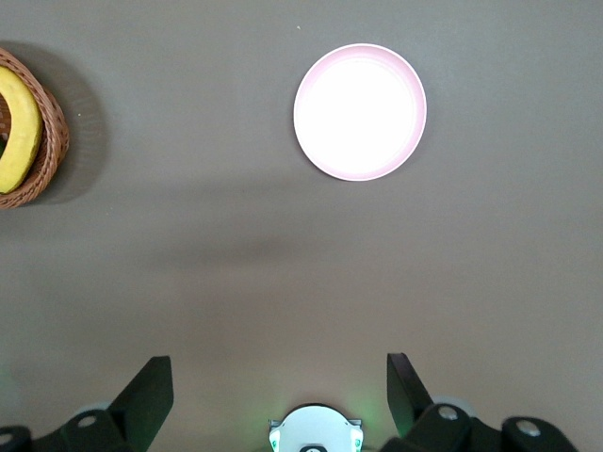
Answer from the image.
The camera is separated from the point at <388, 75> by 21.0 in.
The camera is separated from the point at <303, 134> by 22.0 in.
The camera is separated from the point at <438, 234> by 23.9 in.
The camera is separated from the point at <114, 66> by 22.1 in.
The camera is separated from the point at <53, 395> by 28.9 in.
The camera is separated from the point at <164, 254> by 25.2 in.
